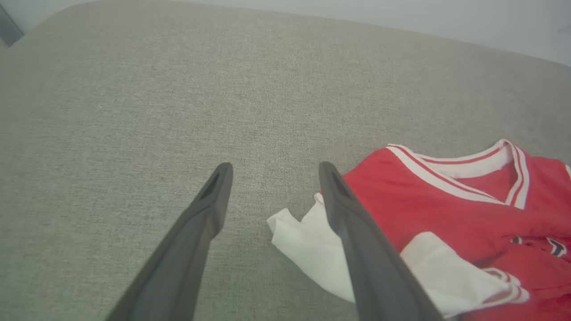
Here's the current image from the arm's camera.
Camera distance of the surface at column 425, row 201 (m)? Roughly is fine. 0.18
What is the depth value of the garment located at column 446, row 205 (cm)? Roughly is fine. 17
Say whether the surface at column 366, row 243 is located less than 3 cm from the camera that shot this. no
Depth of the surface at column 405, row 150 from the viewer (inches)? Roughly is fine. 8
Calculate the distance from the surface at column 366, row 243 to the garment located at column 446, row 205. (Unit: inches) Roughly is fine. 6
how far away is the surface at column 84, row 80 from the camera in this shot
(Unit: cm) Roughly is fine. 23
